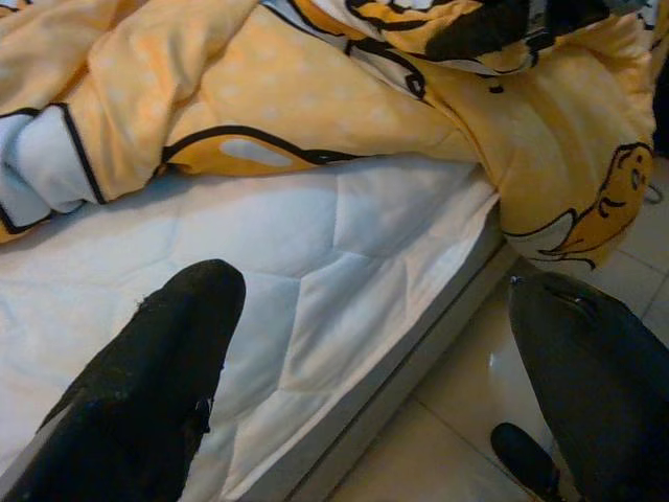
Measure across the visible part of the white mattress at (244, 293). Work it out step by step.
Real size ~ 22.8 cm
Endpoints: (234, 179), (261, 474)
Apparent size = sqrt((261 - 234)**2 + (474 - 179)**2) = 296 px
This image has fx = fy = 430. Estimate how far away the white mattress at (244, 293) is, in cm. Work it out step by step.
Depth = focal length * real size / apparent size = 430 * 22.8 / 296 = 33.1 cm
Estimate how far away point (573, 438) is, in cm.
7.5
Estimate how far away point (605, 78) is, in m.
0.414
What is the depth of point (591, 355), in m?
0.073
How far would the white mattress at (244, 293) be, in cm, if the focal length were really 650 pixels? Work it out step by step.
Depth = focal length * real size / apparent size = 650 * 22.8 / 296 = 50.1 cm
